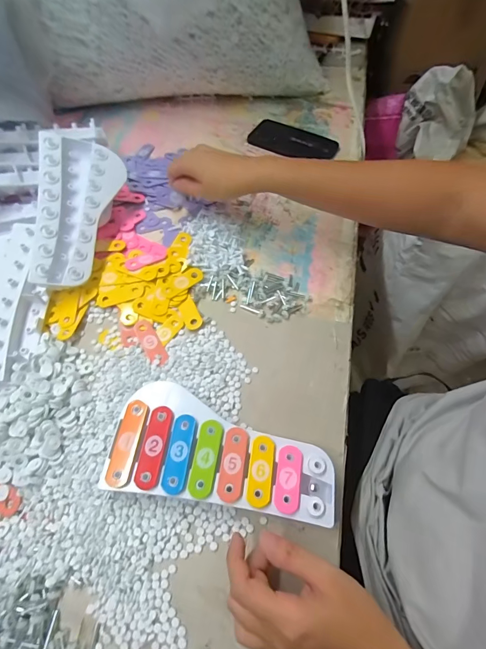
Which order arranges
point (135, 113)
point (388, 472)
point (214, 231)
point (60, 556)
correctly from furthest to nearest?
point (135, 113) > point (214, 231) > point (388, 472) > point (60, 556)

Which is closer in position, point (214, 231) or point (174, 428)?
point (174, 428)

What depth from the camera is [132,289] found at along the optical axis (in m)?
0.471

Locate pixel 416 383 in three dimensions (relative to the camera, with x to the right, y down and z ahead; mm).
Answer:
(563, 190, 1122)

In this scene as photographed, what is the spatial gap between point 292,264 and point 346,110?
45.7cm

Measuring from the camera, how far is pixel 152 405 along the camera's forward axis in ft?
1.220

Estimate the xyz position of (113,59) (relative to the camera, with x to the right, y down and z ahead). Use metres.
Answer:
(-0.223, -0.457, 0.593)

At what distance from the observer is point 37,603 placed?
31.0 centimetres

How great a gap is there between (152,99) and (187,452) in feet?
2.306

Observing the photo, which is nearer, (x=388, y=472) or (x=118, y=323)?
(x=388, y=472)

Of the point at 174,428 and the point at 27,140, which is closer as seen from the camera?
the point at 174,428

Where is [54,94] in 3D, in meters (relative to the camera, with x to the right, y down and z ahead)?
(-0.364, -0.445, 0.665)

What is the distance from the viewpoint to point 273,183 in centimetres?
44.1

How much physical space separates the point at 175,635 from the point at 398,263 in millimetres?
645

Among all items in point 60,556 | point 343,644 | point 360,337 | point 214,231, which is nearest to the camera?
point 343,644

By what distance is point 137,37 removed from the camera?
562 mm

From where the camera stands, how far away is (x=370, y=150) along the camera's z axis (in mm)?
1043

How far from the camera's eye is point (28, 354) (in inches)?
16.73

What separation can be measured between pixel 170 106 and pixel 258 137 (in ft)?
0.692

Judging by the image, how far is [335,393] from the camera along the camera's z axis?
41.1 centimetres

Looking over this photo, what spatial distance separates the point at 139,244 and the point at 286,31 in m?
0.490

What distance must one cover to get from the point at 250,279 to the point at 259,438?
222 mm

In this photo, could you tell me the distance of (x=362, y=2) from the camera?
834mm
